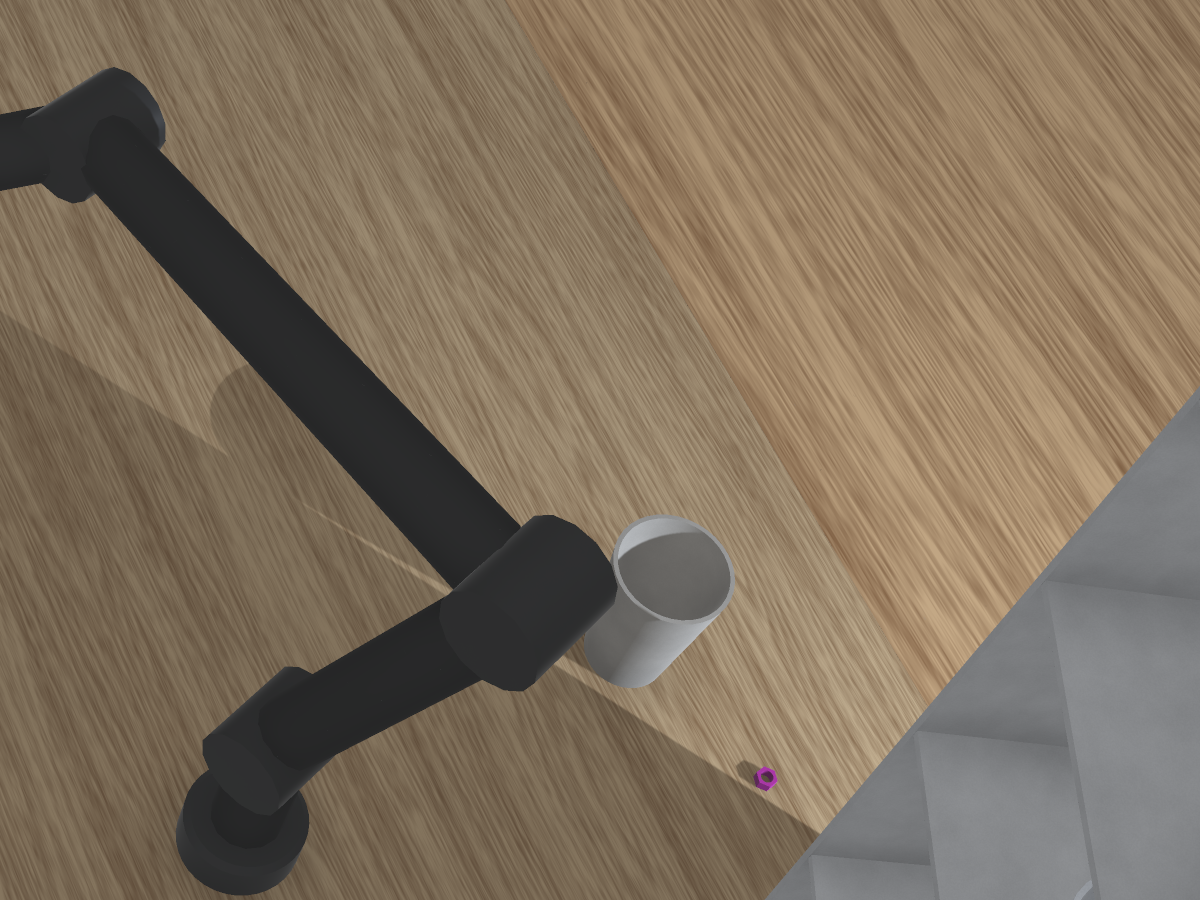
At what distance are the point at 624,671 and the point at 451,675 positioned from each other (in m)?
0.41

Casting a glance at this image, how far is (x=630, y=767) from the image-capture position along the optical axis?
5.008 feet

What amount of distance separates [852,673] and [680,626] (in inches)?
7.61

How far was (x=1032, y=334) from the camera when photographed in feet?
9.61

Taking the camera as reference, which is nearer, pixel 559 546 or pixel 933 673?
pixel 559 546

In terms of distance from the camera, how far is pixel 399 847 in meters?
1.45

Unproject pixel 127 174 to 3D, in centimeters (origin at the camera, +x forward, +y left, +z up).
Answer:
(131.8, 26.0, 15.1)

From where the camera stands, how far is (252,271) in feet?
4.10

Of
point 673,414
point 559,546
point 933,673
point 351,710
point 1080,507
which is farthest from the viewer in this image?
point 1080,507

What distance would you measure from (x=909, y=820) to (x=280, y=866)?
0.36 m

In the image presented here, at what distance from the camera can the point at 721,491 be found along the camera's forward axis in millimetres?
1673

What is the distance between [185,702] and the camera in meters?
1.46

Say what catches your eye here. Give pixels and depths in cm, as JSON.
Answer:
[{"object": "cup", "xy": [666, 585], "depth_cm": 155.8}]

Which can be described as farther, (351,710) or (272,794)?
(272,794)

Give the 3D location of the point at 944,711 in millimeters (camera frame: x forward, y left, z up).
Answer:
(1212, -174, -132)

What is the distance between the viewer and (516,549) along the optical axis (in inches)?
42.65

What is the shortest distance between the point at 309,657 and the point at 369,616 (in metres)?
0.05

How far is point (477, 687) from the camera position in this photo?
152.6cm
